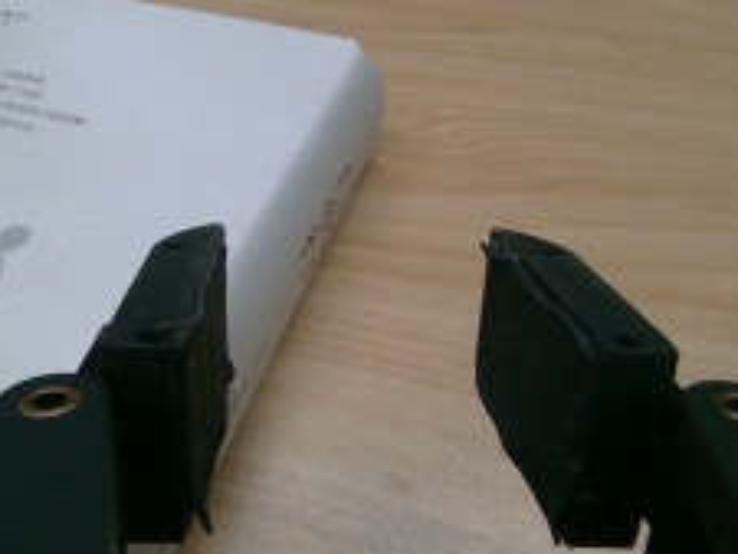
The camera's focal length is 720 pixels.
Does pixel (168, 224) lie farther from the camera than pixel (729, 260)? no
Quick one: depth of pixel (726, 313)? Give it in inches. A rough figure will do. approx. 8 inches
Pixel (523, 267) vs pixel (93, 40), which is nearer the lens? pixel (523, 267)
Which is nearer to the camera, would you say: pixel (346, 211) or pixel (608, 296)? pixel (608, 296)
How far apart, point to point, are pixel (168, 224) and pixel (93, 40)? Give it in inches. A rough figure will do. approx. 3 inches
